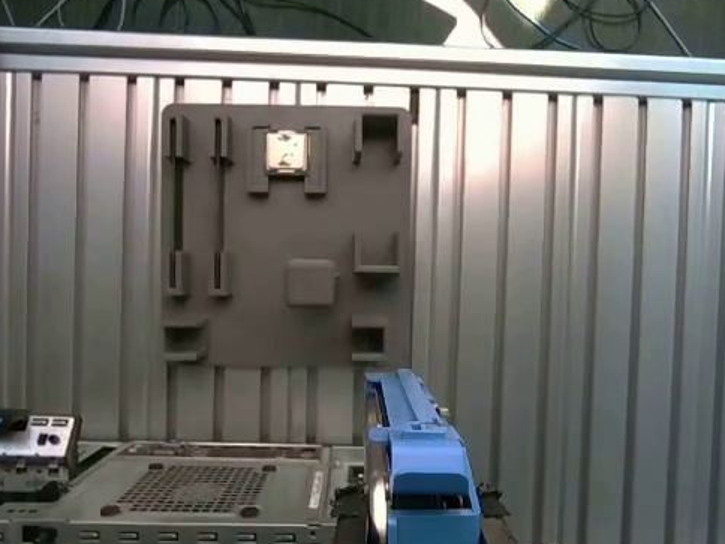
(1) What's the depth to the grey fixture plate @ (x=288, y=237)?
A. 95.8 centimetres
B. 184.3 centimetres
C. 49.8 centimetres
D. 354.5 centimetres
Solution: C
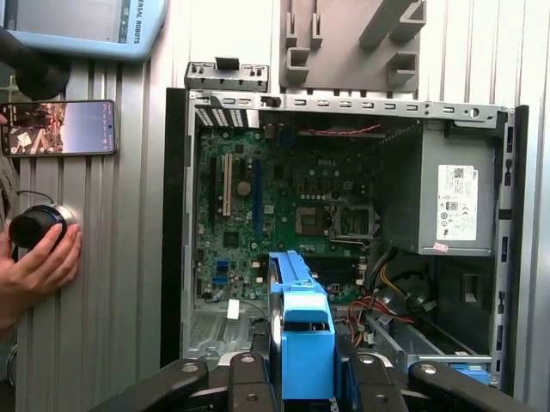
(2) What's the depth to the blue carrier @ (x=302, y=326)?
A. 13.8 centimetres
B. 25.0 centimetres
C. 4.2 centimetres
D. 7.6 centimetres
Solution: A
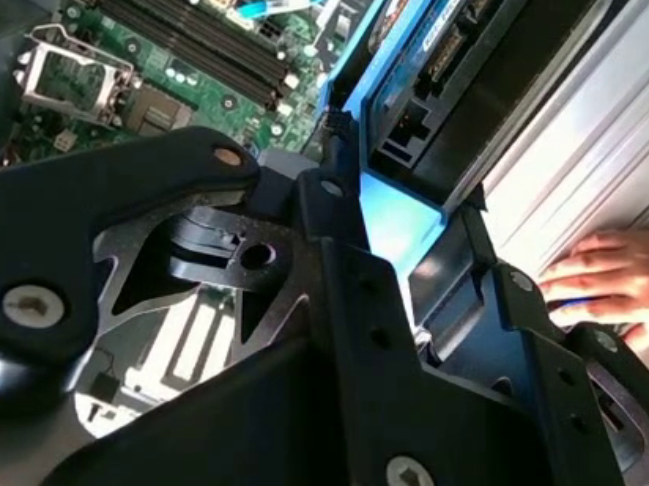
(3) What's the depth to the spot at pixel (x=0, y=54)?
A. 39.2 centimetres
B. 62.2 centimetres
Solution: A
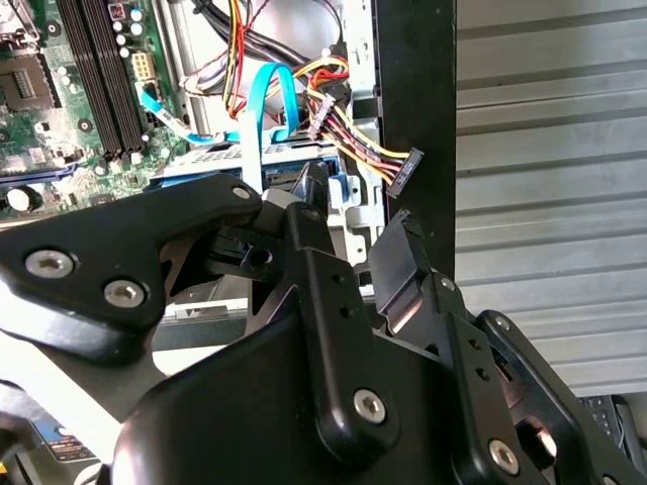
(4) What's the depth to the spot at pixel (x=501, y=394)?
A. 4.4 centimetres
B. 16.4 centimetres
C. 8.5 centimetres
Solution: C
